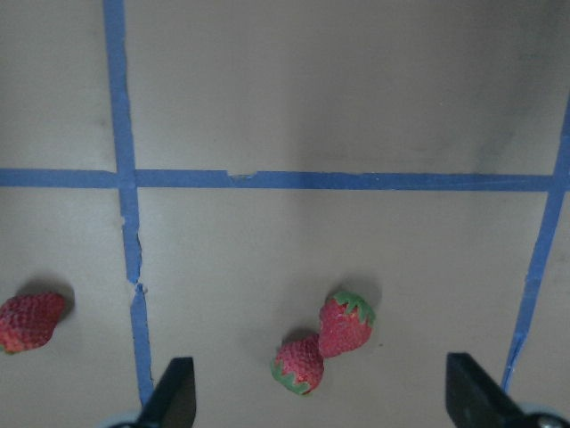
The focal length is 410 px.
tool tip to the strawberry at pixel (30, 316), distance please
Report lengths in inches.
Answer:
Roughly 6.4in.
